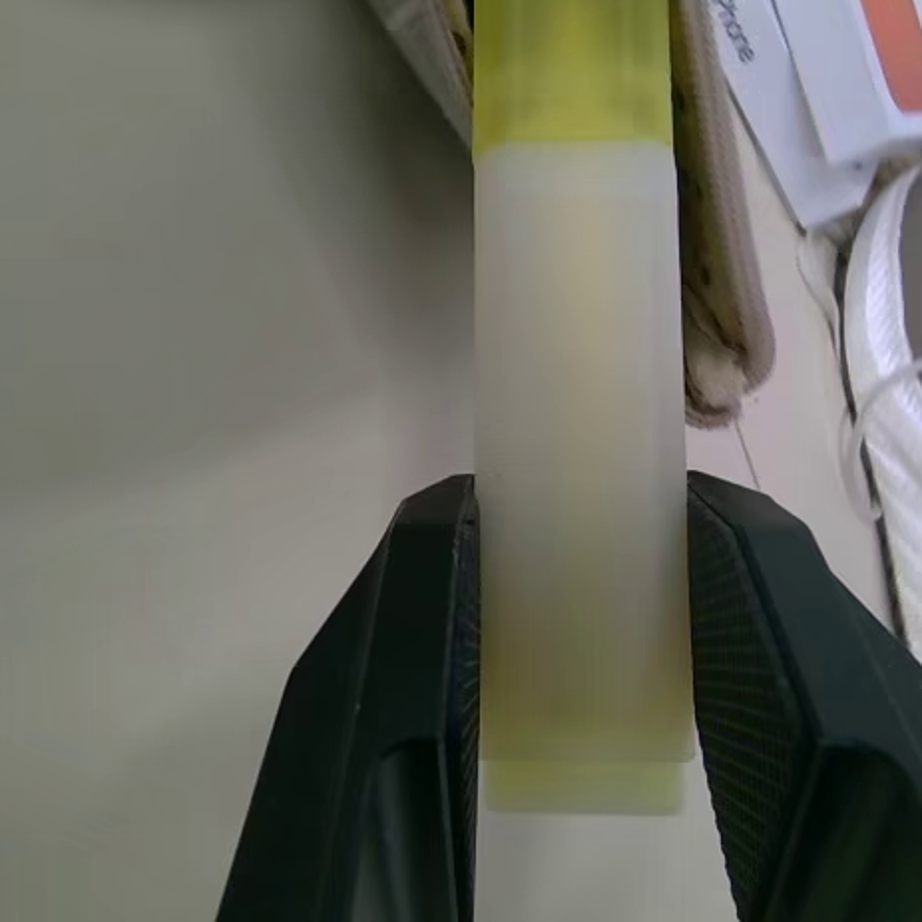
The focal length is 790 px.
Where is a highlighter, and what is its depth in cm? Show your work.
Location: (576, 365)
Endpoints: (479, 391), (682, 388)
Apparent size = √((682 − 479)² + (391 − 388)²) = 203 px
Real size ≈ 2.3 cm
Depth = focal length × real size ÷ apparent size = 790 × 2.3 ÷ 203 = 9.0 cm
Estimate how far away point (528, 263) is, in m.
0.090
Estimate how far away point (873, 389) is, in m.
0.325
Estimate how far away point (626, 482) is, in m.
0.086
